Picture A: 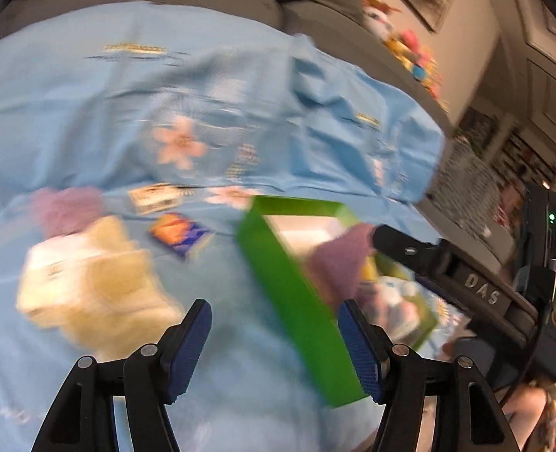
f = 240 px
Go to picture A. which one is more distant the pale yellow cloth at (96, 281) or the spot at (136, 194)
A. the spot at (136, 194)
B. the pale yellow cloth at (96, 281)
A
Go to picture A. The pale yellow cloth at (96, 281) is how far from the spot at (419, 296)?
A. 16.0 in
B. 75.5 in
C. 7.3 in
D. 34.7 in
A
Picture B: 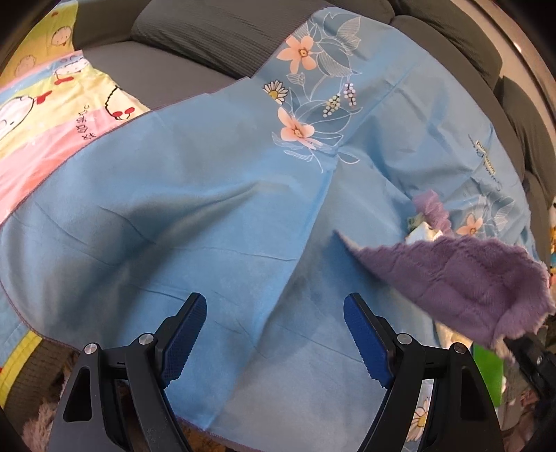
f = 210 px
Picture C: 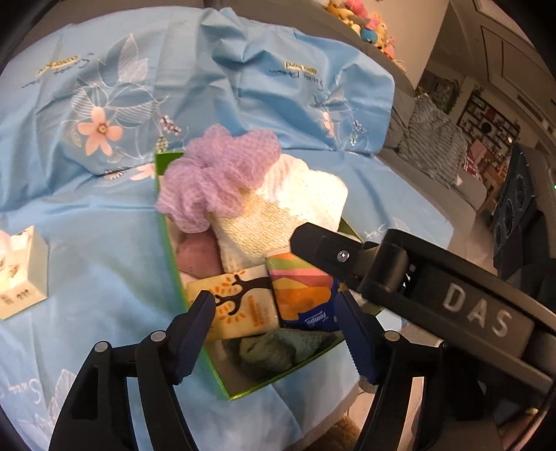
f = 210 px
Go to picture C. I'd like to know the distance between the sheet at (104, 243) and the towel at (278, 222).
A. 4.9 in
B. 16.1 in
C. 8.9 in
C
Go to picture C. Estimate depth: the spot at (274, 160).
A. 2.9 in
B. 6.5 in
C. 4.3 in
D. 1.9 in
B
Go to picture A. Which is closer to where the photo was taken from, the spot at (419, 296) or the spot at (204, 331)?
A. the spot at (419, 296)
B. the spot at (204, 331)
B
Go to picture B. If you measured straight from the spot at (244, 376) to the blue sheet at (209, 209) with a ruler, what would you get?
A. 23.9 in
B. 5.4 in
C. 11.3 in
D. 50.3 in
B
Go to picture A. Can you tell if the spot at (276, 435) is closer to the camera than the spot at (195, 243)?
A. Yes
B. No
A
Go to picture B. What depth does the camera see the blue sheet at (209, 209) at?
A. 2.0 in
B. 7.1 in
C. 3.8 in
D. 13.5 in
B
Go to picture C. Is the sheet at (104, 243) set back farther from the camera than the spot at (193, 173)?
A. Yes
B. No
A
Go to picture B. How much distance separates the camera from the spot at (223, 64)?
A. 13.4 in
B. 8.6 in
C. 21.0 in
A
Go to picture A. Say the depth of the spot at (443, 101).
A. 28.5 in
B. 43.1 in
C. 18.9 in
B
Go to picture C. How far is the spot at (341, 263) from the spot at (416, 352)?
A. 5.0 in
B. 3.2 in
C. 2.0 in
C
